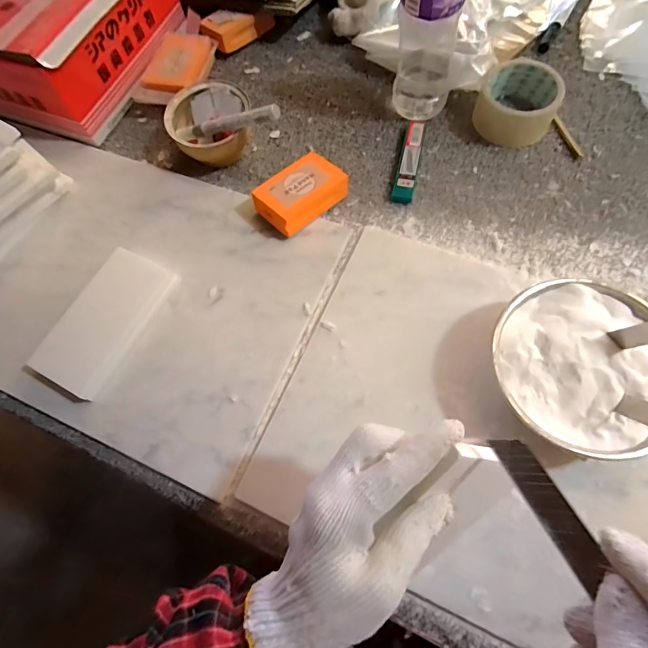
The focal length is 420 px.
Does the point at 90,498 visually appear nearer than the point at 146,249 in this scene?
No

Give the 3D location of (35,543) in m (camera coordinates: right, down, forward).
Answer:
(-0.767, 0.583, 1.119)

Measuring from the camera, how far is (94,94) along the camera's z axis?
520 millimetres

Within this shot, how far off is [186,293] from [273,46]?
403 millimetres

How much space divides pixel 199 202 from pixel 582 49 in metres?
0.54

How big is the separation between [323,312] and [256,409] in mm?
118

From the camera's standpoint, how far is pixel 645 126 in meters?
0.50

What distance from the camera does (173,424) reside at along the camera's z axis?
393 millimetres

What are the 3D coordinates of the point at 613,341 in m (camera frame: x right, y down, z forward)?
(0.237, 0.014, 0.346)

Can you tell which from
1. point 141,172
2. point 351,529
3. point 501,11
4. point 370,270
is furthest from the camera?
point 501,11

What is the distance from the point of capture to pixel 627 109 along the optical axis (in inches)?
20.05

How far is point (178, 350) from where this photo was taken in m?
0.42

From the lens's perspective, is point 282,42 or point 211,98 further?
point 282,42

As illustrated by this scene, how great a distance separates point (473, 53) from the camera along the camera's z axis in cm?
49.3

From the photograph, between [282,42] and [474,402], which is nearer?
[474,402]

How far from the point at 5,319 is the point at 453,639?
526 millimetres

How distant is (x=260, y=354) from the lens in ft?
1.36

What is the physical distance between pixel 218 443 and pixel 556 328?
1.011 feet

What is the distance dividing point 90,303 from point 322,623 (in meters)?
0.36

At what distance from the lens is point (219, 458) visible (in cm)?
37.8

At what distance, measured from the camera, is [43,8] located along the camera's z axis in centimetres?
48.6

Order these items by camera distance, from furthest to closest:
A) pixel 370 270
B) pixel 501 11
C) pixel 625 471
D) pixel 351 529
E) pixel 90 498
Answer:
pixel 90 498 > pixel 501 11 > pixel 370 270 > pixel 625 471 > pixel 351 529

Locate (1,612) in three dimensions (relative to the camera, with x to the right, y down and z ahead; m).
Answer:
(-0.819, 0.733, 1.070)
